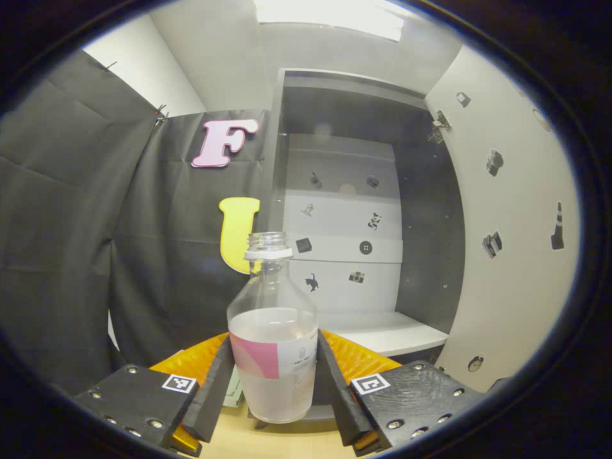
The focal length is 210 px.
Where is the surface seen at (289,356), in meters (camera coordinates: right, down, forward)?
(-0.007, 0.086, 0.100)

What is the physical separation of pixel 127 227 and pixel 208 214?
16.95 inches

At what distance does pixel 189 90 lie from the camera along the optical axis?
1.572 m

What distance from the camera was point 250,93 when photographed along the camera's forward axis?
1.933m

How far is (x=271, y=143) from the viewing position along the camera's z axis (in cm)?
28.7

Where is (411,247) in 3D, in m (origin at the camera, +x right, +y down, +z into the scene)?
(0.312, 0.058, 0.540)

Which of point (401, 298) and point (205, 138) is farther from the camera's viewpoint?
point (205, 138)

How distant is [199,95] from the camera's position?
1.847 metres

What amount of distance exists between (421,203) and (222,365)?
0.581 m

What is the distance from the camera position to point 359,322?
467 mm

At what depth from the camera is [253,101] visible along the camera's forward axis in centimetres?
208.5

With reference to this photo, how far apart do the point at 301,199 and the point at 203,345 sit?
0.552 metres

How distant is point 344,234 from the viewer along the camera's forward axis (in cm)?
59.6

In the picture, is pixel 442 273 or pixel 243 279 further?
pixel 243 279

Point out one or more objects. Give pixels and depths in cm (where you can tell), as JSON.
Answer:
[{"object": "wooden table", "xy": [251, 443]}, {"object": "cabinet", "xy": [353, 210], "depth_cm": 61.6}, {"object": "clear uncapped bottle", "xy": [273, 347]}]

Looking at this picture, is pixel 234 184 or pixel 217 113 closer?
pixel 234 184

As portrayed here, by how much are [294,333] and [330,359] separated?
0.029 meters

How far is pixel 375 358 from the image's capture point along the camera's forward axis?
0.289 ft
